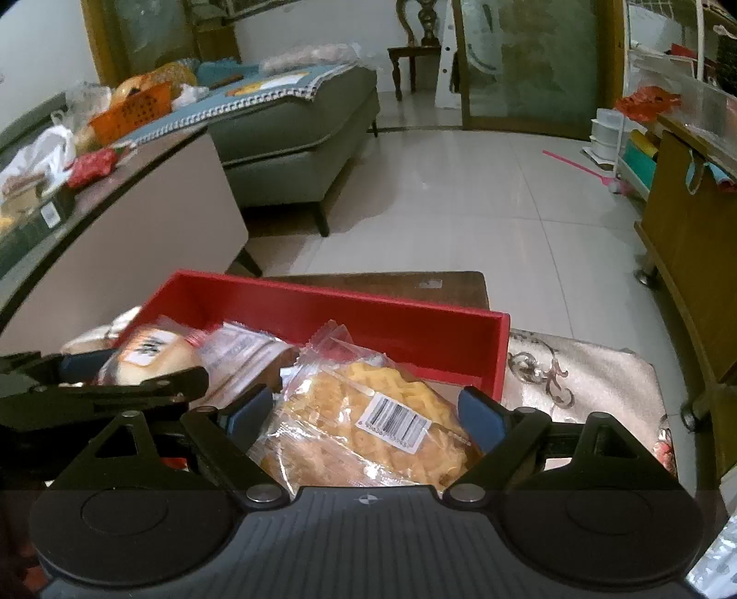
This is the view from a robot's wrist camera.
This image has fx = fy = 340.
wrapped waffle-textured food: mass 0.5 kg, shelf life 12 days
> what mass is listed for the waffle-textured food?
0.5 kg
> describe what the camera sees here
A black gripper is over a red box of plastic-wrapped food, with a grey couch-like seat, a tiled floor and wooden furniture in the room behind.
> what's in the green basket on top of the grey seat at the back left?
The basket there is orange, not green.
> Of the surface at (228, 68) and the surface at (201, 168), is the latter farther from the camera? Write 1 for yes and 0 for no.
0
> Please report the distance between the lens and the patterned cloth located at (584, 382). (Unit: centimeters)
about 22.4 centimeters
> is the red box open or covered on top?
It's open on top.
